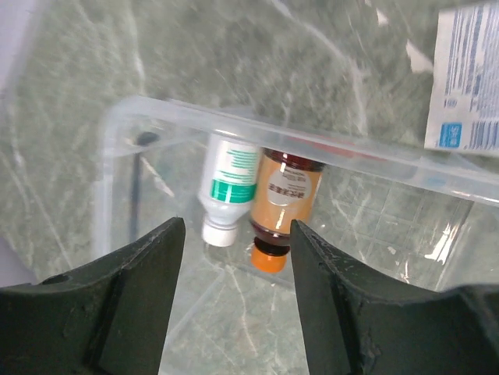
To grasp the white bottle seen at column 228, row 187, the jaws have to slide left.
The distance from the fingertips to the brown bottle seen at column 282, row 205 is 6.5 cm.
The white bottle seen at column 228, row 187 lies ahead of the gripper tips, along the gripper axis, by 6.1 cm.
